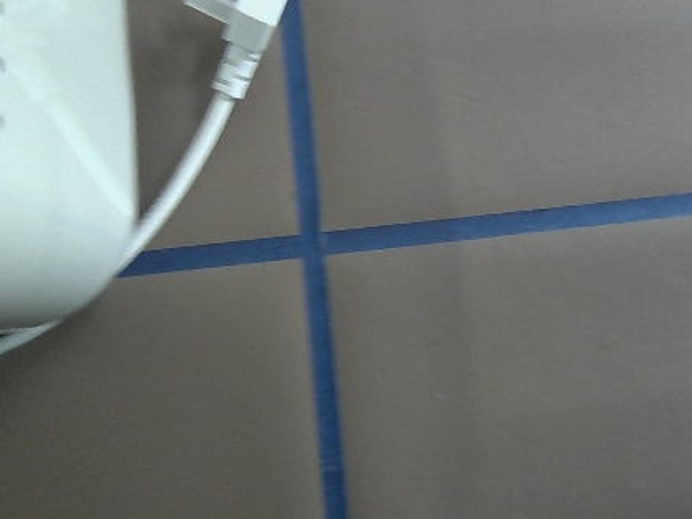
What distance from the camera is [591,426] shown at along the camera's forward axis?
1.045ft

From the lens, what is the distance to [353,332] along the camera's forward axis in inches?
12.59

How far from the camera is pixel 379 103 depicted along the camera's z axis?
12.82 inches

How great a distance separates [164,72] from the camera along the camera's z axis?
32.4 cm

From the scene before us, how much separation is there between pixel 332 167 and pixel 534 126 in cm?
9.0

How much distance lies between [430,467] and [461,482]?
0.048 ft

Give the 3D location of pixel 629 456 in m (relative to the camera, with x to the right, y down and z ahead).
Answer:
(0.122, 0.085, 0.318)

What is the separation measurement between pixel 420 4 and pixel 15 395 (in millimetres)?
233

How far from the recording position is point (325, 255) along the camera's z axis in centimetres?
32.2

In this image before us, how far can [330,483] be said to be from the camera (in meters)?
0.316

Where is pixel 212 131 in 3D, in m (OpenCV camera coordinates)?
(-0.054, -0.052, 0.315)

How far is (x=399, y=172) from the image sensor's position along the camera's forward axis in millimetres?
324

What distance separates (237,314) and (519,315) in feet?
0.391

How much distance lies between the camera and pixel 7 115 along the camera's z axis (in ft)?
0.609

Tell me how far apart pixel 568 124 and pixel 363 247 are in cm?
10.5

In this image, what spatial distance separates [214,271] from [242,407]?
0.187 feet

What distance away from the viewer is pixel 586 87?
0.327m

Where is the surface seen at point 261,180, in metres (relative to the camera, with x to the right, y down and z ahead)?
(-0.035, -0.033, 0.323)
